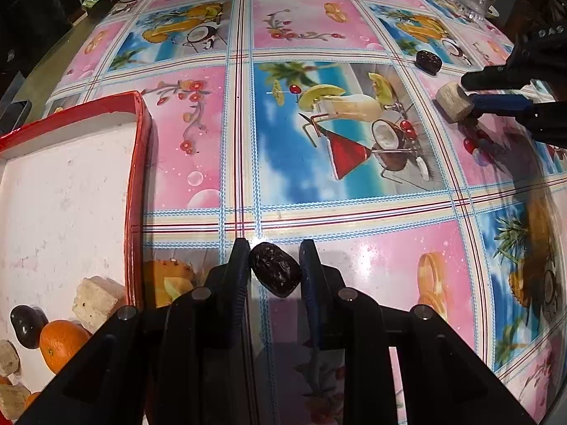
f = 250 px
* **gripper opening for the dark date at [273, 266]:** 0.02 metres
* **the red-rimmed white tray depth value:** 0.13 metres
